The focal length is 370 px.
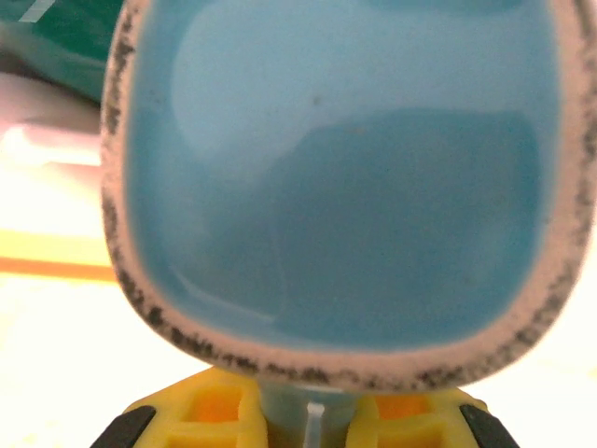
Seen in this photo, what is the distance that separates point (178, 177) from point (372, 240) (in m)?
0.034

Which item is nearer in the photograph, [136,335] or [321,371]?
[321,371]

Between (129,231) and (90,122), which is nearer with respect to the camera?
(129,231)

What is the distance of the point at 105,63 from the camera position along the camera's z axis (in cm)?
14.6

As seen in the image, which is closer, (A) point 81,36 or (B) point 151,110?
(B) point 151,110

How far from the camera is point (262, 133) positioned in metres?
0.059

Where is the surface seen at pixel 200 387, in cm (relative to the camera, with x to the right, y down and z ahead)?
(-1.9, 3.1, 7.0)

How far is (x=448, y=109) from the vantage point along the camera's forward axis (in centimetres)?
5.6

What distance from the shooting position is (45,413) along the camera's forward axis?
25.5 centimetres

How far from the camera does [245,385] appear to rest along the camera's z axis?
0.071m

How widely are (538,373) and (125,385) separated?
0.789 feet

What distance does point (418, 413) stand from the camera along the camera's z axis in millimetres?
66

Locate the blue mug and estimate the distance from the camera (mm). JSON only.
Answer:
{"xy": [326, 178], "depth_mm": 58}

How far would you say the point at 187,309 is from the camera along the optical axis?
6.1 cm

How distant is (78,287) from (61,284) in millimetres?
16

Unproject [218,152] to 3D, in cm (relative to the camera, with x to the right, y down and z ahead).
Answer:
(-1.3, -1.2, 6.0)

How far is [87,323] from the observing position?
9.77 inches

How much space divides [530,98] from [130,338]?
25.2cm
